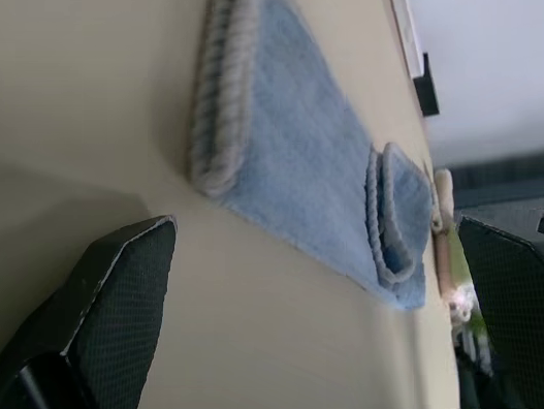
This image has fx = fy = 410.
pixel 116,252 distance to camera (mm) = 71
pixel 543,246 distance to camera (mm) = 71
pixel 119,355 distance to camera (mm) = 68
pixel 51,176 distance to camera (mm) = 74
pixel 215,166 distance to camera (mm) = 110
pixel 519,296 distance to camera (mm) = 73
